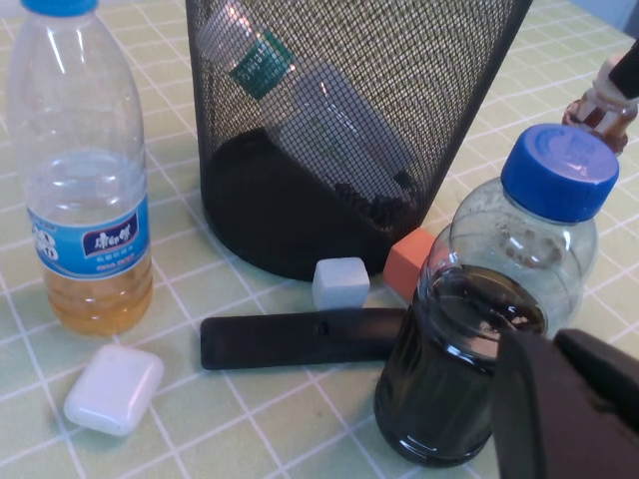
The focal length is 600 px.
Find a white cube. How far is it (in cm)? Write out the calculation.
Position in the image: (340, 281)
Edge pixels: (313, 285), (369, 281)
Apparent span = sqrt((369 - 313)**2 + (285 - 281)**2) = 56 px
Physical span ~ 3.8 cm
Distance from the camera = focal length * physical span / apparent span = 600 * 3.8 / 56 = 40.7 cm
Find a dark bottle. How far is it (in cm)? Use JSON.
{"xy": [509, 266], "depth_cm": 24.9}
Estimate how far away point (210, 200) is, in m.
0.444
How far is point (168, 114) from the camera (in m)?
0.566
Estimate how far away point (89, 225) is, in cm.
31.1
